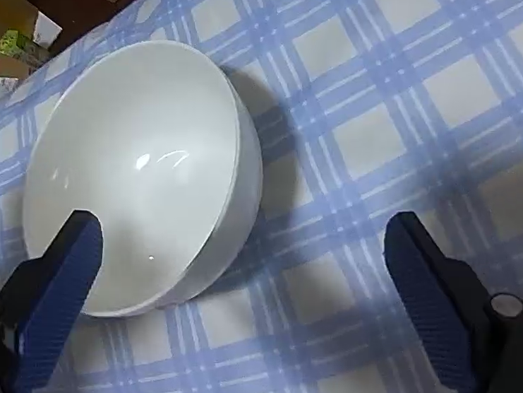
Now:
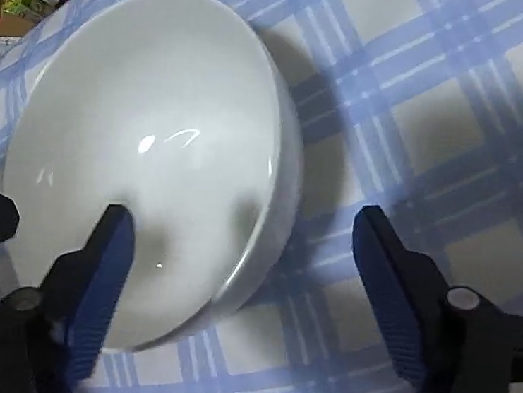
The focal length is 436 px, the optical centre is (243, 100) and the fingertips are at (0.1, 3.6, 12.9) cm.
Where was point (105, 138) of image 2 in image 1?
[110, 157]
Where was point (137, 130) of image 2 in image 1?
[135, 150]
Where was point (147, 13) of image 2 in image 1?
[140, 59]
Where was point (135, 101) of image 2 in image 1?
[132, 129]
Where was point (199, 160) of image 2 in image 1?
[186, 174]
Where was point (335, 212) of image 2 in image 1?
[290, 212]
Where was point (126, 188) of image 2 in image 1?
[127, 197]
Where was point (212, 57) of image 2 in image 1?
[191, 94]
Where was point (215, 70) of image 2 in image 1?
[195, 102]
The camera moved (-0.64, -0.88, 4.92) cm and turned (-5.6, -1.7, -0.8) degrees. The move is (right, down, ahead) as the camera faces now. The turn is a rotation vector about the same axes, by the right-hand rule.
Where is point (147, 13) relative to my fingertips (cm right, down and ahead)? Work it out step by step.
In image 1: (140, 59)
Lens distortion: small
Corrected for the turn = (140, 59) rotated by (5.6, 1.7, 0.8) degrees = (153, 15)
Shift in x = 153 - 147 = 6 px, too small to triangulate
Depth by eye ≈ 16.6 cm
Right of the camera ≈ -3.8 cm
Down from the camera ≈ -3.4 cm
From the fingertips = (right, down, depth) - fingertips = (-3.8, -3.4, 16.6) - (0.1, 3.6, 12.9) = (-3.9, -7.0, 3.7) cm
Between the fingers? no
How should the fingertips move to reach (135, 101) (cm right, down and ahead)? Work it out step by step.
In image 1: (132, 129)
Lens distortion: small
Corrected for the turn = (132, 129) rotated by (5.6, 1.7, 0.8) degrees = (146, 85)
Shift in y = 85 - 101 = -16 px
Pixels from centre = 85 - 100 = -15 px
Depth = (focal length · move down - pixels from centre · move ahead) / shift = (436 · (-0.88) - (-15) · 4.92) / (-16) = (-383.68 - (-73.8)) / (-16) = -309.88 / (-16) = 19.4 cm
Right of the camera = (x - centre x) · depth / focal length = (135 - 243) · 19.4 / 436 = -4.8 cm
Down from the camera = (y - centre y) · depth / focal length = (101 - 100) · 19.4 / 436 = 0.0 cm
From the fingertips = (right, down, depth) - fingertips = (-4.8, 0.0, 19.4) - (0.1, 3.6, 12.9) = (-4.9, -3.6, 6.5) cm
Between the fingers? no
